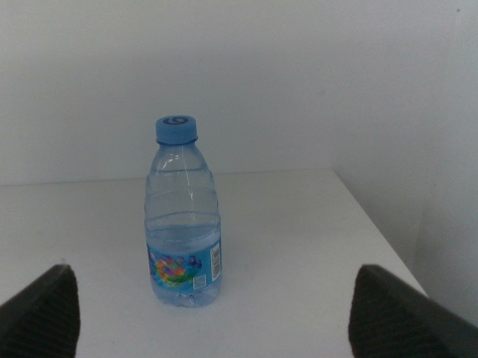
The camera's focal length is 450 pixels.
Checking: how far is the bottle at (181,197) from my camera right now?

35.8 cm

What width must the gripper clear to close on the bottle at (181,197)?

6.0 cm

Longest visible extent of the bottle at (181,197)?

16.5 cm

